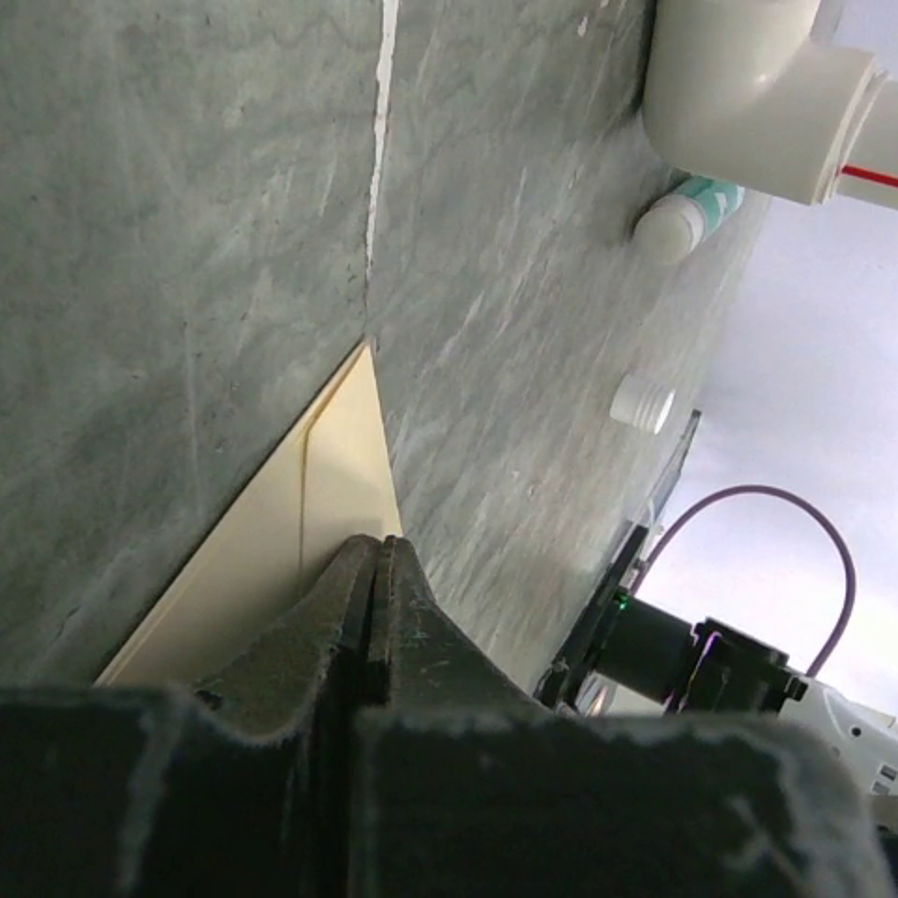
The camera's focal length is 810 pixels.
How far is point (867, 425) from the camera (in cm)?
71.6
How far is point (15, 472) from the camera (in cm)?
7.3
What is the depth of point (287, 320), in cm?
10.2
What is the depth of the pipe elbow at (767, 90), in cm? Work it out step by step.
Real size: about 4.8 cm
Opposite edges: (650, 59), (864, 116)
Size in the image = sqrt((864 - 650)^2 + (116 - 59)^2) = 221 px
Depth = focal length * real size / size in the image = 810 * 4.8 / 221 = 17.6 cm
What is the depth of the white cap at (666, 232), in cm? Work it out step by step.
Real size: about 2.3 cm
Opposite edges: (643, 256), (697, 202)
Size in the image = sqrt((697 - 643)^2 + (256 - 202)^2) = 76 px
Depth = focal length * real size / size in the image = 810 * 2.3 / 76 = 24.5 cm
